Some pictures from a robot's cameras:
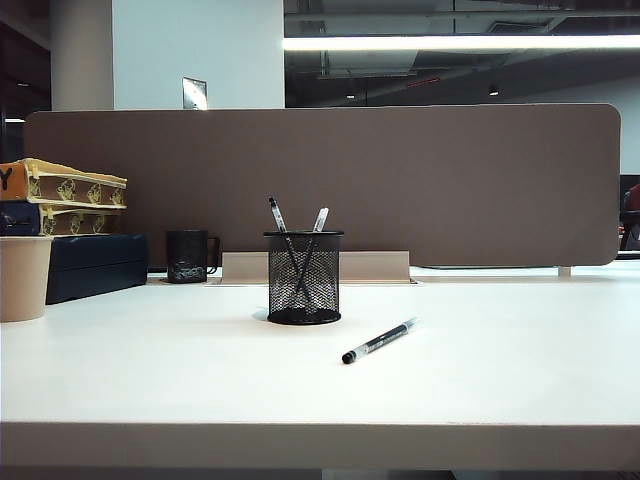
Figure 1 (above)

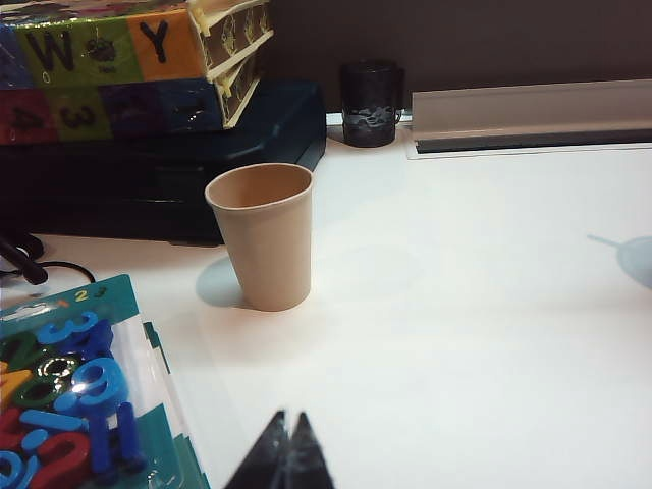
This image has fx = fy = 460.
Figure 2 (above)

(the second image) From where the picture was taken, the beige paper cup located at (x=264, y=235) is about 30.6 centimeters away.
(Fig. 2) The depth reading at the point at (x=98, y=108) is 42.1 centimeters.
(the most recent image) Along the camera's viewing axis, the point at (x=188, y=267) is 40.8 centimeters out.
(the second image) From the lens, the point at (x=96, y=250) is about 44.6 centimeters away.
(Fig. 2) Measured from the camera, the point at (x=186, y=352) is 31.7 centimeters away.
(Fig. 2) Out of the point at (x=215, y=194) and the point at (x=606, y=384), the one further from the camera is the point at (x=215, y=194).
